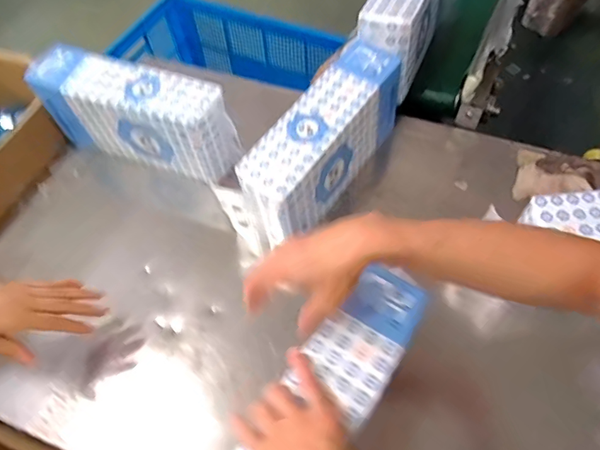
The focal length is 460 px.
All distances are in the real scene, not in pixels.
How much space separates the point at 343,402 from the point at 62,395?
425 millimetres

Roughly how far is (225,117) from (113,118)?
187 millimetres

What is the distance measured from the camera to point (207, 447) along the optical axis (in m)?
0.602

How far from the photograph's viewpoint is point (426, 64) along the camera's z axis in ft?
3.667

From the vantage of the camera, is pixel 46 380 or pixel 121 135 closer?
pixel 46 380

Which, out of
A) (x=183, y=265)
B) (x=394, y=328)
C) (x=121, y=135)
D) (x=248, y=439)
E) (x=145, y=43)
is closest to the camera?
(x=248, y=439)

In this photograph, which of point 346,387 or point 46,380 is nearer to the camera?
point 346,387

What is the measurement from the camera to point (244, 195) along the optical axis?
2.170 ft

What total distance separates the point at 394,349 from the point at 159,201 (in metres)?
0.638

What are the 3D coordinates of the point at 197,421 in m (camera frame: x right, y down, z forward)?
(-0.139, 0.268, 0.623)

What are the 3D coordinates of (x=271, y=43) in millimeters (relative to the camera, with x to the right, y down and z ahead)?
(-116, -740, 1864)

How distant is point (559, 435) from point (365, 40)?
2.417 feet

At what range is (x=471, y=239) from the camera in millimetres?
389

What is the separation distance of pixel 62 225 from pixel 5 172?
5.09 inches

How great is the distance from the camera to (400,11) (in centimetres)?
77.4

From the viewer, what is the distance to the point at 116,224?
92.2 centimetres

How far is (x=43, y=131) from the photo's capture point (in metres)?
0.859

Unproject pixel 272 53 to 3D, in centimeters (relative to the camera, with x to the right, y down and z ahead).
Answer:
(-11.3, -71.3, 190.1)

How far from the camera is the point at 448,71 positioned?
1.141 metres

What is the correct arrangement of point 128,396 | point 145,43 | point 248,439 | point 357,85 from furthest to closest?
point 145,43, point 357,85, point 128,396, point 248,439

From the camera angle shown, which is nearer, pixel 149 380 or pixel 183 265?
pixel 149 380

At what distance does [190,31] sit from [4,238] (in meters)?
1.507

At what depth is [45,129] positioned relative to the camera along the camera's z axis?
86.4 cm
